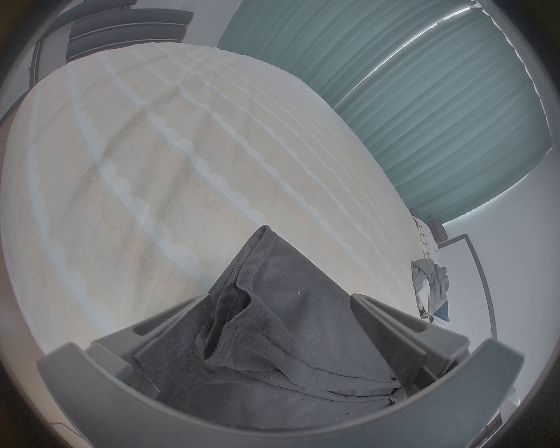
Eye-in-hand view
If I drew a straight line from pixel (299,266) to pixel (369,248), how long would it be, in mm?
Around 209 millimetres, point to point.
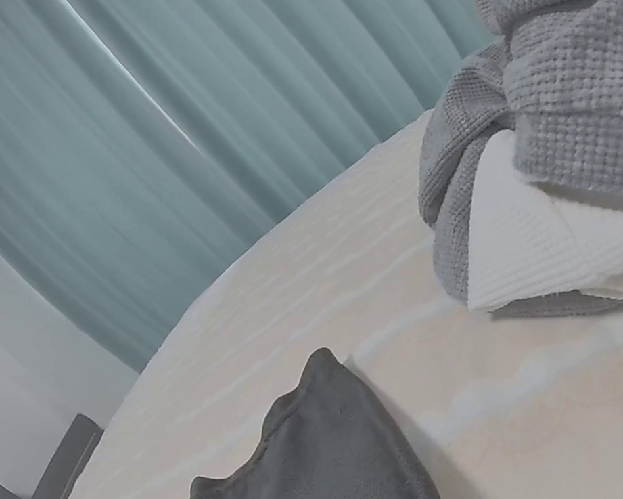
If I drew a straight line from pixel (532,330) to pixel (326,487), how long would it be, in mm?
Around 106 millimetres, point to point.
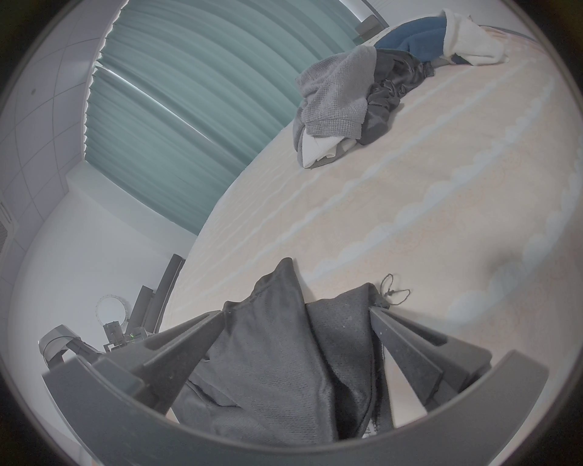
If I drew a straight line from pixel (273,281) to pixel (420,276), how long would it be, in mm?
Around 137 millimetres, point to point.
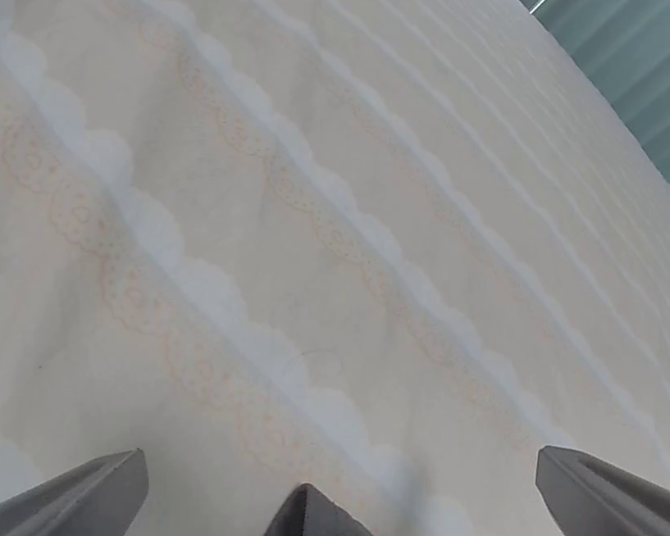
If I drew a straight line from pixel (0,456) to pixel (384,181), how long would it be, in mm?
Around 188 millimetres, point to point.
